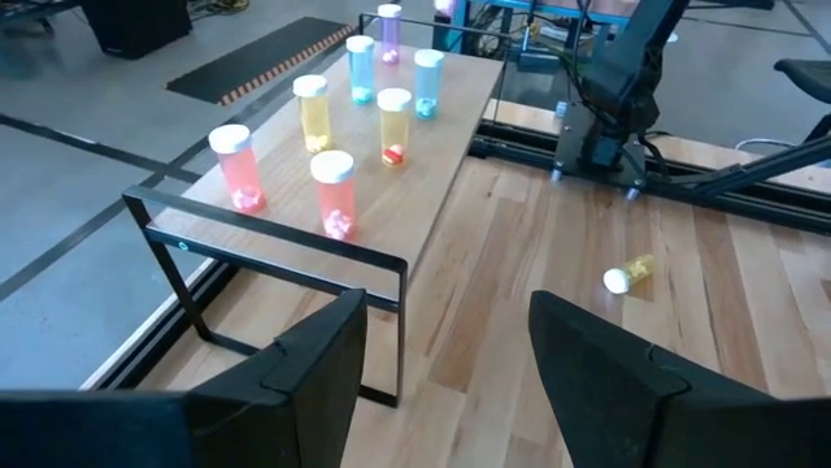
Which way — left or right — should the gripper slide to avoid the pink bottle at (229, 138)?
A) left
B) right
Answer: B
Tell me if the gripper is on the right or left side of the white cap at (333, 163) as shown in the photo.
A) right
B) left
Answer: A
